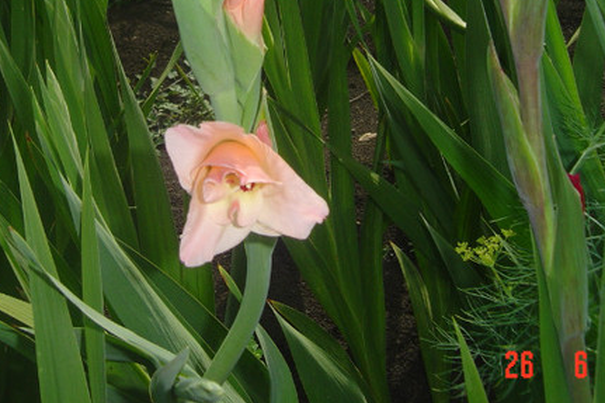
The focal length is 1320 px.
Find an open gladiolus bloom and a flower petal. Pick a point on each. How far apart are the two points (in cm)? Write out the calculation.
Open gladiolus bloom: pixel (236, 190), depth ≈ 67.6 cm
Flower petal: pixel (291, 204), depth ≈ 66.5 cm
Offset across the image ≈ 2.8 cm
Depth offset = 67.6 − 66.5 = 1.1 cm
Total distance = √(offset across the image² + depth offset²) = √(2.8² + 1.1²) = 3.0 cm
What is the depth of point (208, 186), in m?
0.67
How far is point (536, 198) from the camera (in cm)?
72.8
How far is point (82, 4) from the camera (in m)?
1.22
